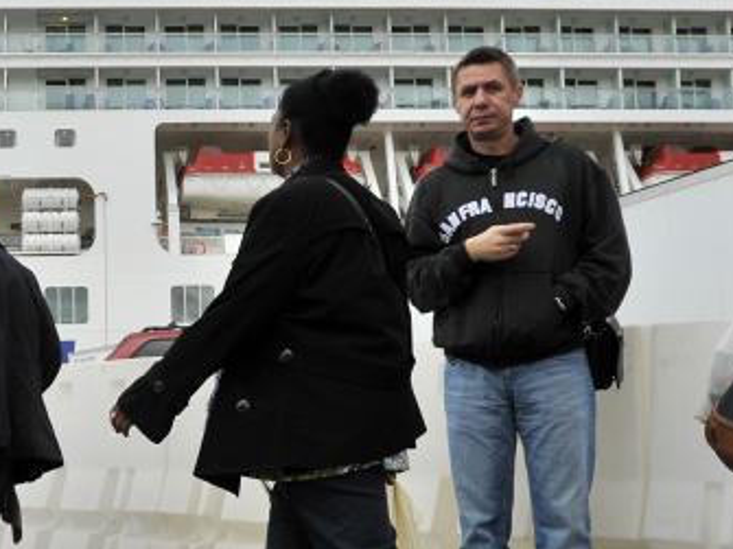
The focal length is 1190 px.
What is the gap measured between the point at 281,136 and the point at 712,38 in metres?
29.7

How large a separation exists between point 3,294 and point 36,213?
22021 millimetres

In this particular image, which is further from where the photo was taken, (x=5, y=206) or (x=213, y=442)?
(x=5, y=206)

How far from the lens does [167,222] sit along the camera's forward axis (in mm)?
27194

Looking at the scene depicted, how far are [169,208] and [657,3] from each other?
13124 millimetres

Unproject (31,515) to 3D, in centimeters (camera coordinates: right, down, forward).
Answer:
(-159, 115, 549)

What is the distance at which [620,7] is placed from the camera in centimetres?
3050

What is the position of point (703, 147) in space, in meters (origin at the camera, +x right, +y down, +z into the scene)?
(8.31, -3.18, 31.70)

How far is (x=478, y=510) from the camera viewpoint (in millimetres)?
3685

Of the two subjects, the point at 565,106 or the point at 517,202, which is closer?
the point at 517,202

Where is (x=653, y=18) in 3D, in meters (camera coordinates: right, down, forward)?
(6.92, -6.31, 30.95)

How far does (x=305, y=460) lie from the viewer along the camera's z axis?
9.05 ft

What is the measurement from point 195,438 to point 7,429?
3.57 ft

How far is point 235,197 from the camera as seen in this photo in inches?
1062

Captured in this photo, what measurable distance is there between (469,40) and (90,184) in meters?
10.0

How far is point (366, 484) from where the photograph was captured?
2.82 metres

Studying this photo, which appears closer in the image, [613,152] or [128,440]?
[128,440]

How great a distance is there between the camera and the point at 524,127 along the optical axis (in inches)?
155

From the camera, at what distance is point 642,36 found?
3093 cm

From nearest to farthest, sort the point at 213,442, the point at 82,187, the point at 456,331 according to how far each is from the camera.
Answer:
the point at 213,442
the point at 456,331
the point at 82,187

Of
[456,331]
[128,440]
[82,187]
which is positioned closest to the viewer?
[456,331]

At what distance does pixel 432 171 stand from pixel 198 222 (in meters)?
23.9

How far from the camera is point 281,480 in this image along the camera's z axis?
2.85 m
